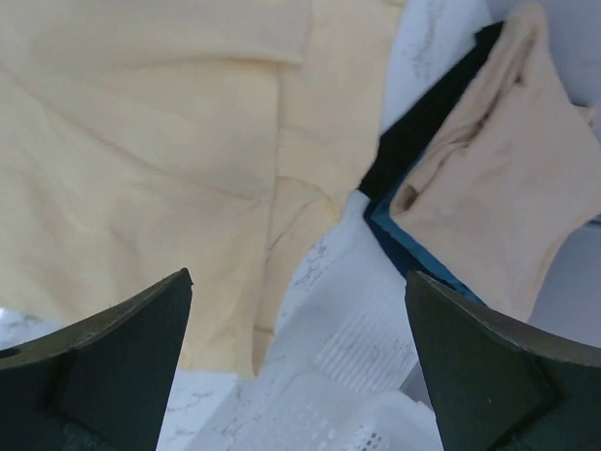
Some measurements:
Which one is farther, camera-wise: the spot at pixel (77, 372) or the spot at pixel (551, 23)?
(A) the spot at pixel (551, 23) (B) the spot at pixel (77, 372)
A
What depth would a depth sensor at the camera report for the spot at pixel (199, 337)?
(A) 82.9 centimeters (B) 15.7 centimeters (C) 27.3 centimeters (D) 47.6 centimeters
C
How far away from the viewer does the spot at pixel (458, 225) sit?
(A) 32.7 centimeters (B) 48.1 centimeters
A
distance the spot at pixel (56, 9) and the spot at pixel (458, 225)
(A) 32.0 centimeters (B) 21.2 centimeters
A
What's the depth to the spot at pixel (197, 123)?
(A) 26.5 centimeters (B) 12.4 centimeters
A
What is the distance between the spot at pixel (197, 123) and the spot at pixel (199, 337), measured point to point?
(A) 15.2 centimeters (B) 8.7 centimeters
A
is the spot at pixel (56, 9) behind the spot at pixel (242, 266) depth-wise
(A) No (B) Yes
A
